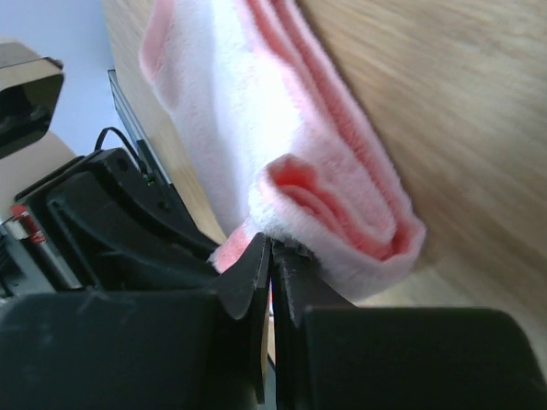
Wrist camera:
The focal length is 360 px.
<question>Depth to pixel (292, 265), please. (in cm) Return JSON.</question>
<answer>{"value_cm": 10.8}</answer>
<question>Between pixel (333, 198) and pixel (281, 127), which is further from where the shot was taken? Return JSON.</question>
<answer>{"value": "pixel (281, 127)"}</answer>
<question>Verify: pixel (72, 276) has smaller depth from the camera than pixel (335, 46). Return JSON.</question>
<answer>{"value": false}</answer>
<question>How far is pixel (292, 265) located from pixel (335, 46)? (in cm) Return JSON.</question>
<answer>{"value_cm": 7.8}</answer>
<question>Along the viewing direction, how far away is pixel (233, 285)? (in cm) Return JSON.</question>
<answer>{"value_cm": 9.1}</answer>
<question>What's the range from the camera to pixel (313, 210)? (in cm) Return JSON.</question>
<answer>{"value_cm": 12.4}</answer>
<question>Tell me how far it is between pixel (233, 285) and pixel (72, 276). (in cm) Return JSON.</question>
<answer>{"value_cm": 12.1}</answer>
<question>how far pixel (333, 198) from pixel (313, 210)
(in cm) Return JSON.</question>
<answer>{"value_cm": 0.8}</answer>
